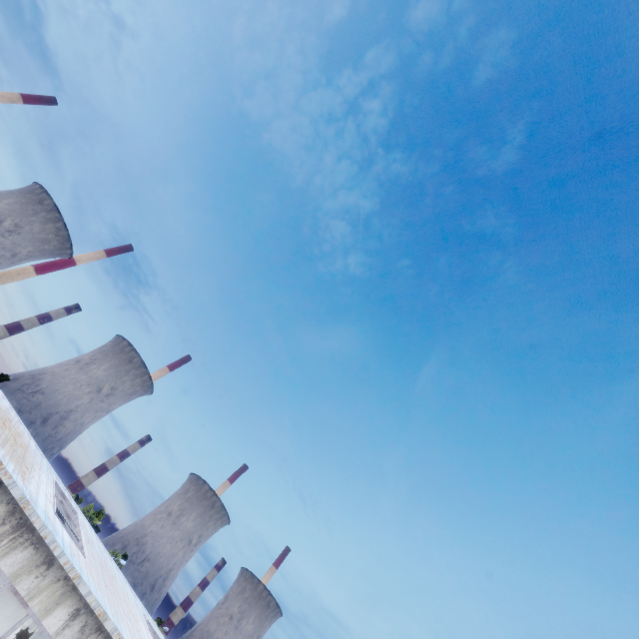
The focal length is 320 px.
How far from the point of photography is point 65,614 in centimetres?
911

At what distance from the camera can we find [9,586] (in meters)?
8.50

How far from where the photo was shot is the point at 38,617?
8.73m

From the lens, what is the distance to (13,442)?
11.0 m

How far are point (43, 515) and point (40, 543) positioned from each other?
70cm

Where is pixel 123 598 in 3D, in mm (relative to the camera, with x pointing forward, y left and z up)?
(13078, 8031, -11423)

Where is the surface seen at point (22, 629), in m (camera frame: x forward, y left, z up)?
(19.23, 17.88, -18.66)

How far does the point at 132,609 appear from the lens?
13.5 metres

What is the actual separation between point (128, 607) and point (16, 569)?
6.61 metres

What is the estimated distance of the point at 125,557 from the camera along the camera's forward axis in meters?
55.1

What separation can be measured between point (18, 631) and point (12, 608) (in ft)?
4.69

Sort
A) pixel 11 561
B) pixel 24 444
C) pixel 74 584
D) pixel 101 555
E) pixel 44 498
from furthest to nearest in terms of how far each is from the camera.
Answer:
pixel 101 555, pixel 24 444, pixel 44 498, pixel 74 584, pixel 11 561

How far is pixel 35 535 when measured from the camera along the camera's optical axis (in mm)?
8961

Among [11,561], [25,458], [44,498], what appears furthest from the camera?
[25,458]

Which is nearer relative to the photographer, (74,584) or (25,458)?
(74,584)

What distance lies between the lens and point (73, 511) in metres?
14.2

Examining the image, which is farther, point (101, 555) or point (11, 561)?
point (101, 555)

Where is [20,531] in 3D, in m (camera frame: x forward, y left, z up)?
(8.77, 8.21, -5.83)

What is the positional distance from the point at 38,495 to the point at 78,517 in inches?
207

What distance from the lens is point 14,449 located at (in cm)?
1052

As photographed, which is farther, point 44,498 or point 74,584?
point 44,498

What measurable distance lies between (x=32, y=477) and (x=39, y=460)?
12.1 feet

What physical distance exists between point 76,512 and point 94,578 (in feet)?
16.6
